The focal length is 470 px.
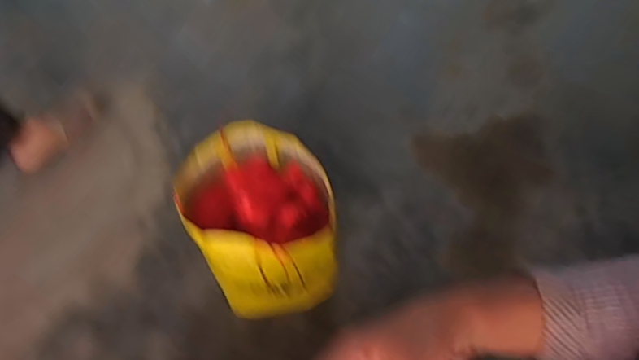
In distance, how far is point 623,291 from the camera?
14.08 inches

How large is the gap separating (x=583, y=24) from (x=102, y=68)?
3.808ft

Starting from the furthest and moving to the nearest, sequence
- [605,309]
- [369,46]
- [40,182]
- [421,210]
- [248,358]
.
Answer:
[369,46]
[40,182]
[421,210]
[248,358]
[605,309]

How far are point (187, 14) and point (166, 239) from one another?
0.928 meters

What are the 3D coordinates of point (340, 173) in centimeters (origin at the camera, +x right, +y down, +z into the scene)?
(4.6, -1.5, 104.1)

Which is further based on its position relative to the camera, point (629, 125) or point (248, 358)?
point (629, 125)

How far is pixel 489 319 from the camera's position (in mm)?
364

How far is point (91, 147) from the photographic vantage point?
3.566ft

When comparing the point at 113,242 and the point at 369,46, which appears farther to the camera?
the point at 369,46

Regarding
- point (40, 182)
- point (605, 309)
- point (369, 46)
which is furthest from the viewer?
point (369, 46)

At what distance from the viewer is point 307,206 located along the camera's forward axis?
820 millimetres

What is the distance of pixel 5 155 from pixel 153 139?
0.313 metres

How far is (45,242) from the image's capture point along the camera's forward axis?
977 millimetres

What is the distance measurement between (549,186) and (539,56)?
399mm

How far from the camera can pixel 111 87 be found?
1149 mm

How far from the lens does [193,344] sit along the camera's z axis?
2.763 feet

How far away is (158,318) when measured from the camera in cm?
87.5

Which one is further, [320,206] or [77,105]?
[77,105]

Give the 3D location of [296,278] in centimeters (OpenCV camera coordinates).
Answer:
(-3.5, 15.0, 72.1)

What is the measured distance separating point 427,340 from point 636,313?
0.163 meters

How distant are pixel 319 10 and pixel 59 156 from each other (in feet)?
2.569

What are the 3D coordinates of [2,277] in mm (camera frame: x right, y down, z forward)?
(-630, 193, 935)

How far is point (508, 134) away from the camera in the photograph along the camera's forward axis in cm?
101.3
